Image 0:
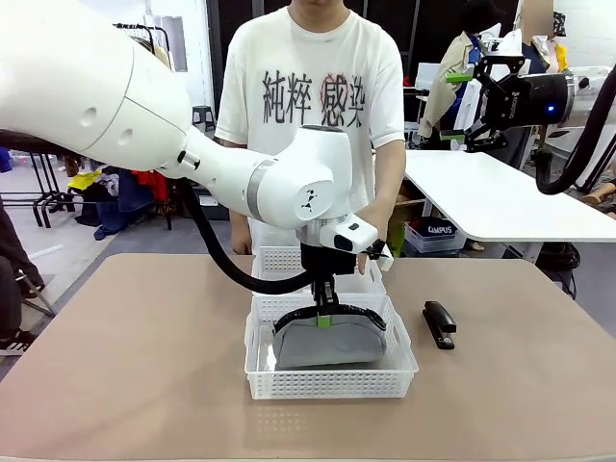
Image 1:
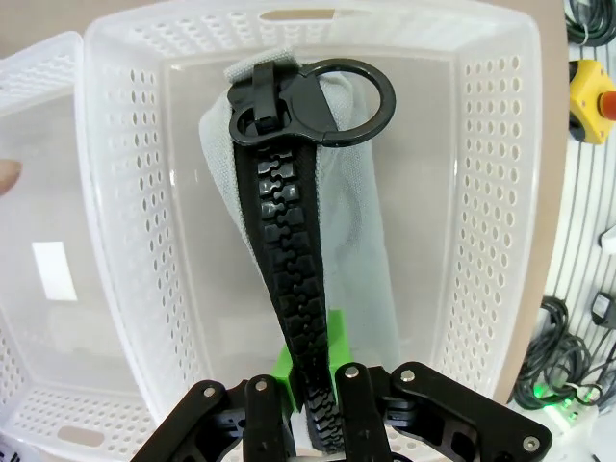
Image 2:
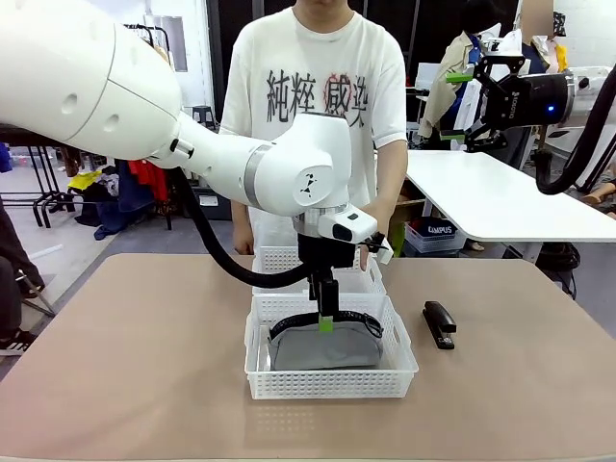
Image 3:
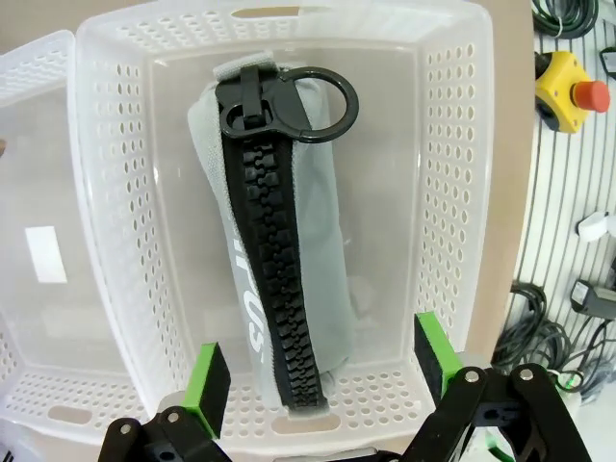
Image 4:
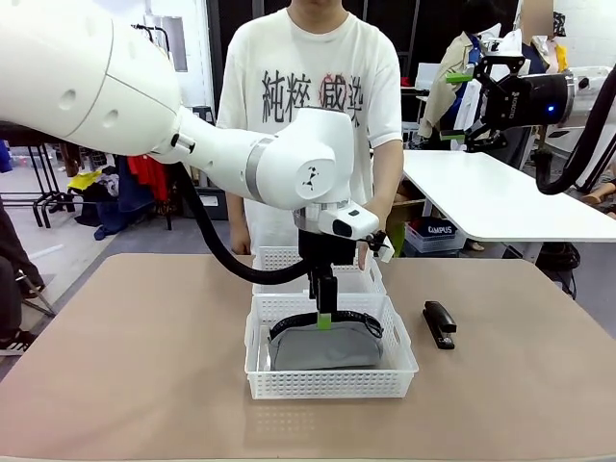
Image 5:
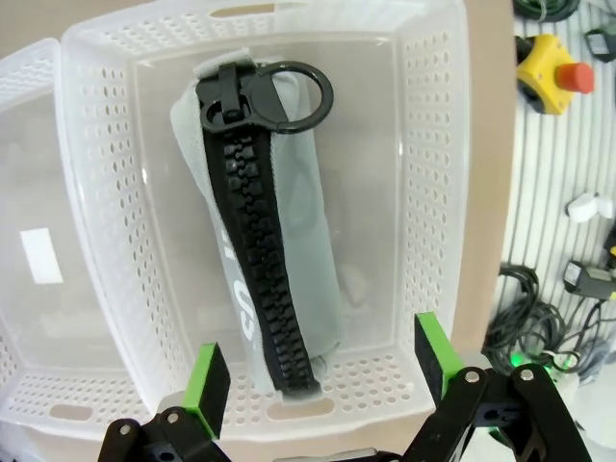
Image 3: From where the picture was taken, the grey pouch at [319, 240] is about 0.182 m away.
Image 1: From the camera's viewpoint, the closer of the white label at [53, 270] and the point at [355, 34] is the point at [355, 34].
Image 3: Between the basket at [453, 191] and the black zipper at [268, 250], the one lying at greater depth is the basket.
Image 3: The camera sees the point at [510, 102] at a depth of 0.227 m.
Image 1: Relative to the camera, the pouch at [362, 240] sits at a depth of 0.167 m.
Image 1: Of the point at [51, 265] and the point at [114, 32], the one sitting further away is the point at [51, 265].
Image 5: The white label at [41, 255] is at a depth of 0.236 m.
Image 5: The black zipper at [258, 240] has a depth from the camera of 0.151 m.
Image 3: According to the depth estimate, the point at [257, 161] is 0.140 m from the camera.
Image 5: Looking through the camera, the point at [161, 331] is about 0.244 m away.
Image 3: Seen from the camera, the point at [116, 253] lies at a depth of 0.179 m.
